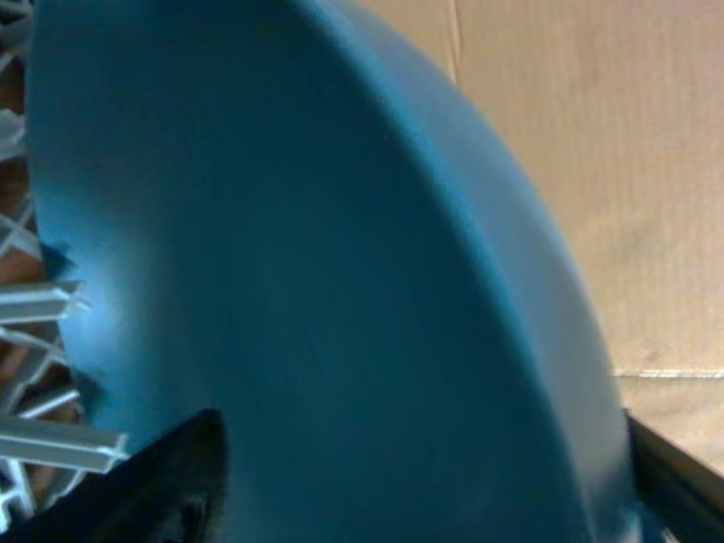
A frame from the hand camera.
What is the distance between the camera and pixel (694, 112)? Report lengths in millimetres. 240 millimeters
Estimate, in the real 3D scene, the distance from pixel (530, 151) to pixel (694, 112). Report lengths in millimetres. 85 millimeters
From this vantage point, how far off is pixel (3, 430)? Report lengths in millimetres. 197 millimeters
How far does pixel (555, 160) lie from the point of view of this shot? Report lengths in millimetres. 275 millimeters
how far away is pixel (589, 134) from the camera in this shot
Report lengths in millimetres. 264 millimeters
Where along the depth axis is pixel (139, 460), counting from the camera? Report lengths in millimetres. 73 millimeters
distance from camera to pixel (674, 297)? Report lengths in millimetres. 268 millimeters
